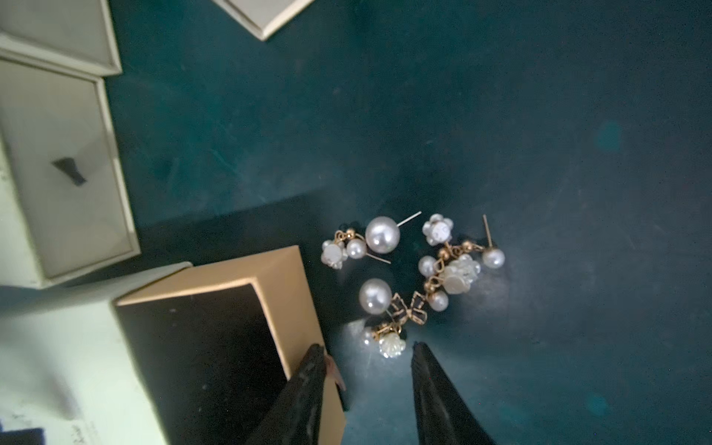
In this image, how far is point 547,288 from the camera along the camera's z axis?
0.10 meters

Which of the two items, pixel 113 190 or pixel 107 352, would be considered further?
pixel 113 190

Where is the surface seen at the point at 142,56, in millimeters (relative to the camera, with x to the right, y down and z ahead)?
(-98, -69, 114)

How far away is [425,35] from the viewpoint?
93 mm

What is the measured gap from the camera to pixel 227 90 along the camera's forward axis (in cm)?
10.9

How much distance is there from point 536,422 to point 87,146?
23.0 cm

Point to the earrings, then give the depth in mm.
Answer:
[429, 266], 104 mm

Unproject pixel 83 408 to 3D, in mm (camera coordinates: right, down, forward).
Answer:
(-118, 76, 107)

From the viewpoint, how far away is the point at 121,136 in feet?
0.40

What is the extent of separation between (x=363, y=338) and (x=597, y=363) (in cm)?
9.8

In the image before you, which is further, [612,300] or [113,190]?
[113,190]

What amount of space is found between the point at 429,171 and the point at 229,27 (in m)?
0.10

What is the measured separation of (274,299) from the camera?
8.6 centimetres

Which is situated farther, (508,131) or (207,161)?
(207,161)

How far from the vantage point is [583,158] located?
9.2 cm

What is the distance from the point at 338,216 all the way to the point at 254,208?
0.04 m

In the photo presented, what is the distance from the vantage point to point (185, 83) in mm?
112

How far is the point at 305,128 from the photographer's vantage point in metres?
0.11
